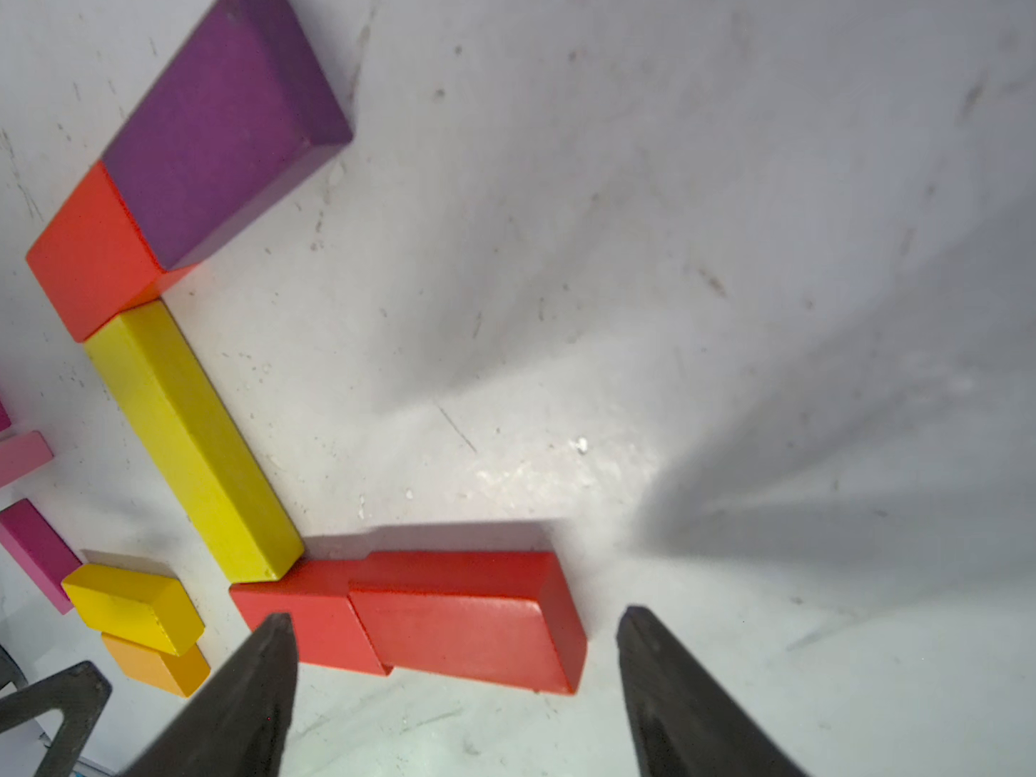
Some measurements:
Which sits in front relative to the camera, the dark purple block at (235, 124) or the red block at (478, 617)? The dark purple block.
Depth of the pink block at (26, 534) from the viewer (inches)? 10.4 inches.
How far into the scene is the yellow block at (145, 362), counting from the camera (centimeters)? 13.9 centimeters.
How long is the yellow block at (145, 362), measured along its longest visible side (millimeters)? 88 millimeters.
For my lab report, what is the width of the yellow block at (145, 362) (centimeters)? 3.0 centimeters.
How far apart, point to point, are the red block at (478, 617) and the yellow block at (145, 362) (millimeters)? 114 millimeters.
